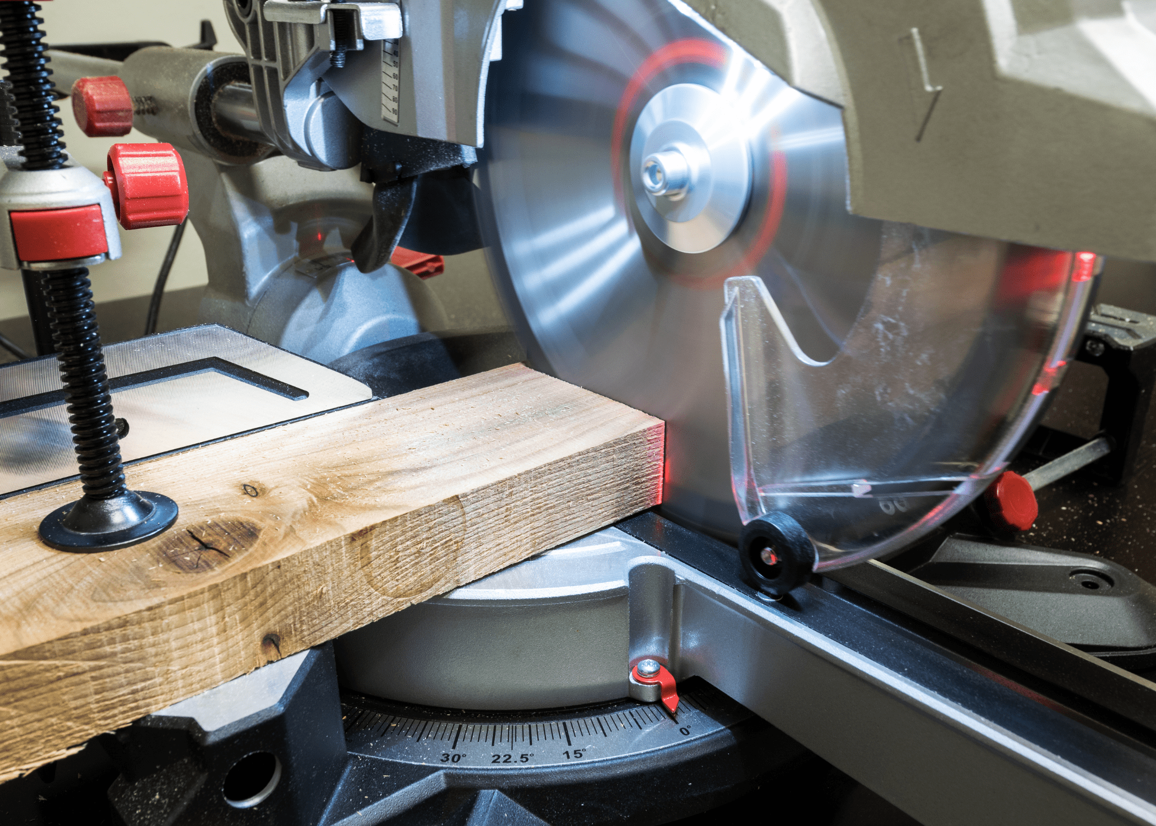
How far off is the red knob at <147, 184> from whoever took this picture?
about 0.481 m
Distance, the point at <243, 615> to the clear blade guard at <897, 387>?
about 0.241 m
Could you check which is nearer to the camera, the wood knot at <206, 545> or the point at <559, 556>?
the wood knot at <206, 545>
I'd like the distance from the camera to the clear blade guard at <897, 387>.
about 0.479 m
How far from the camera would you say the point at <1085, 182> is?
about 0.380 m
